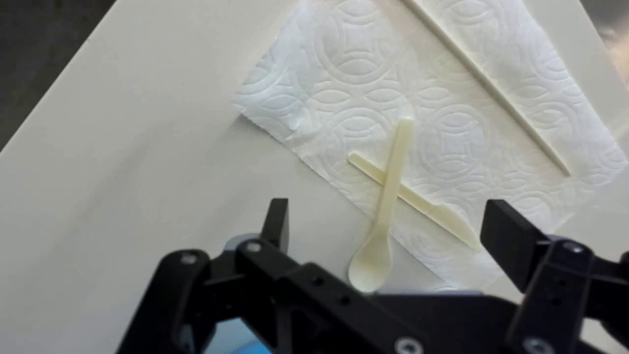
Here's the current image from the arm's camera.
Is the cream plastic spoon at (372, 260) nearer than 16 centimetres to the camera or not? no
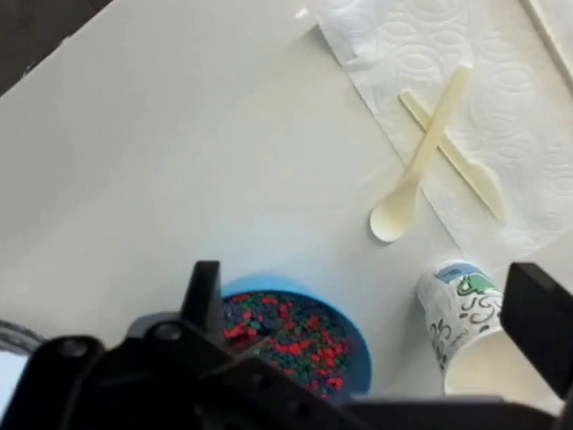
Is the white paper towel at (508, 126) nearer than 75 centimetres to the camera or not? yes
